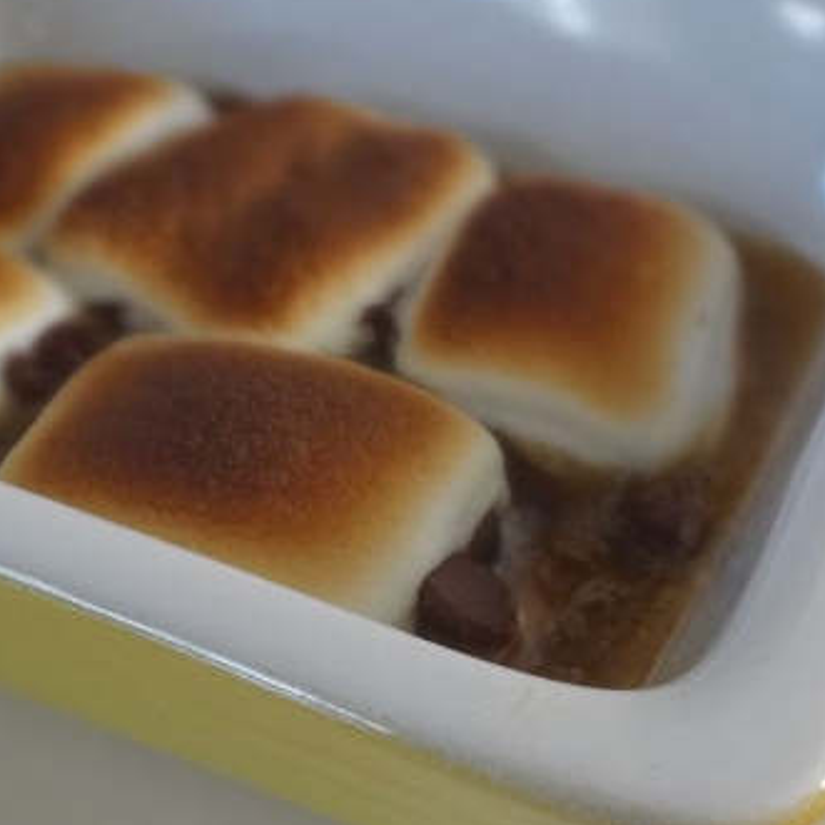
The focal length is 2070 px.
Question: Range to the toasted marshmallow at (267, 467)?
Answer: 17.1cm.

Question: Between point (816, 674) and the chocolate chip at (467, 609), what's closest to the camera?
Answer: Point (816, 674).

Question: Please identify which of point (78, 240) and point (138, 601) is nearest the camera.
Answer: Point (138, 601).

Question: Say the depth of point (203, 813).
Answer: 17.4cm.

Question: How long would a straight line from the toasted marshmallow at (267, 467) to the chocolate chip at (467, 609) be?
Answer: 2.0cm.

